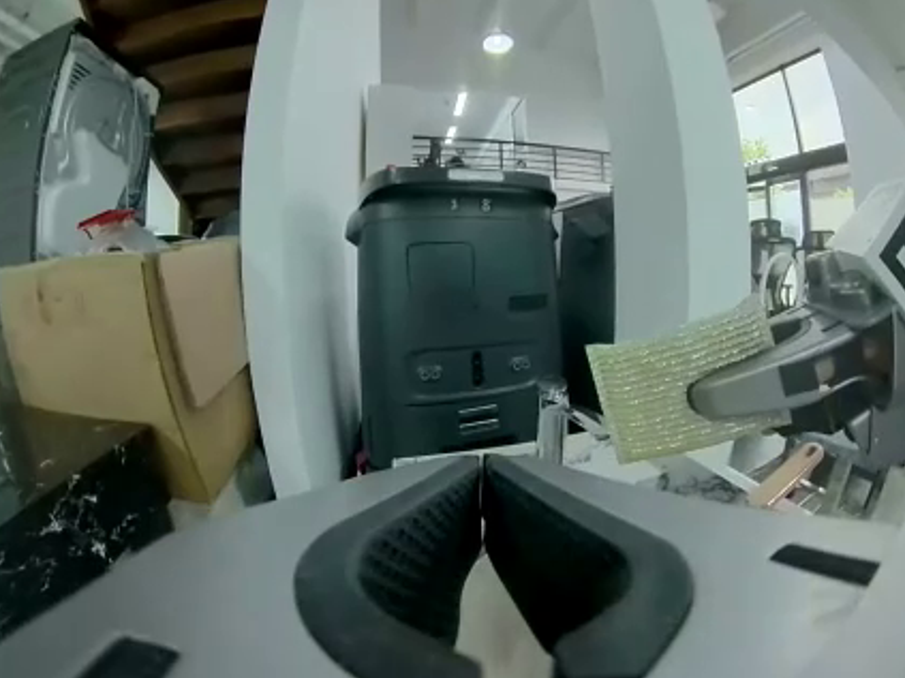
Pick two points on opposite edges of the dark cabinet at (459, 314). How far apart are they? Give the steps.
Real size ≈ 54.1 cm
Endpoints: (357, 319), (558, 310)
Apparent size = √((558 − 357)² + (319 − 310)²) = 201 px
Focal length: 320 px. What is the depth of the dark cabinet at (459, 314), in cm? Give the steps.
Distance from the camera = focal length × real size / apparent size = 320 × 54.1 / 201 = 86.1 cm
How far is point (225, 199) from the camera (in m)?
2.085
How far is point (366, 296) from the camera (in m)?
0.801
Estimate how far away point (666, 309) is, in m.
0.644
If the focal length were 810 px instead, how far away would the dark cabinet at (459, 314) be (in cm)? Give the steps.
Distance from the camera = focal length × real size / apparent size = 810 × 54.1 / 201 = 218.0 cm
